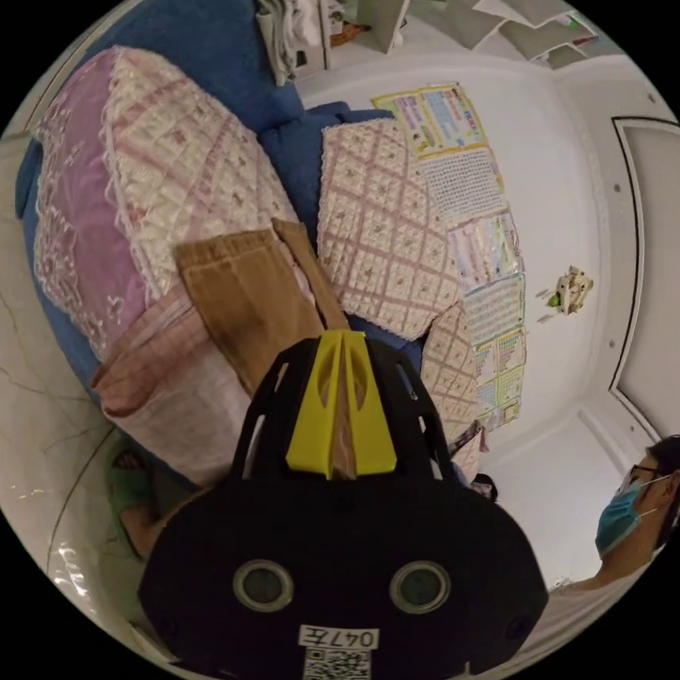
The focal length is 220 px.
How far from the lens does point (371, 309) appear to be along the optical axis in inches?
51.34

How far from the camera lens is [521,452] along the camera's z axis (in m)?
2.988

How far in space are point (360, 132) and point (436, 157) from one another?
94.3cm

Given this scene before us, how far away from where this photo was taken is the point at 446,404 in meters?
1.844

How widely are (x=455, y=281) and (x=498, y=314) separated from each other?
1.086 meters

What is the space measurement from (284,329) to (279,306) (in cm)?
6.1

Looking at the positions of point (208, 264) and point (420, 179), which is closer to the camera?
point (208, 264)

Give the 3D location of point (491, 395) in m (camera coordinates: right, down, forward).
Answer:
(2.125, 0.805, 2.661)

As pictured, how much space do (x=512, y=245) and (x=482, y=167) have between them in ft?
2.690

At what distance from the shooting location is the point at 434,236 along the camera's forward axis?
4.257 feet

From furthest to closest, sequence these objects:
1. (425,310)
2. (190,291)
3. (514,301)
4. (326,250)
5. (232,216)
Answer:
(514,301) → (425,310) → (326,250) → (232,216) → (190,291)

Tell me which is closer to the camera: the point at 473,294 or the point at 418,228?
the point at 418,228

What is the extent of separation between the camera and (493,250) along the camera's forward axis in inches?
69.27

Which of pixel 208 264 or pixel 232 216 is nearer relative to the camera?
pixel 208 264

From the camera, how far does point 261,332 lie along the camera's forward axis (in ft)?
1.413

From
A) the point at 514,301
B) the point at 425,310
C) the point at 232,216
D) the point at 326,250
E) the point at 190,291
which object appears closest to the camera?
the point at 190,291

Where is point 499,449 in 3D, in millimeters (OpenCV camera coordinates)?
(2942, 2070, 3225)

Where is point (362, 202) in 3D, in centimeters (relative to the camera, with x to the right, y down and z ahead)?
(11.9, -75.2, 108.4)

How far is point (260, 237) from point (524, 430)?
4.781m

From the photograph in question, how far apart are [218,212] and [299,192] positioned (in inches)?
29.93

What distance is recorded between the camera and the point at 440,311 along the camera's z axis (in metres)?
1.548

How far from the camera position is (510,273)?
6.031 ft

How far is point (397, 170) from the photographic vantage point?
1.094 metres
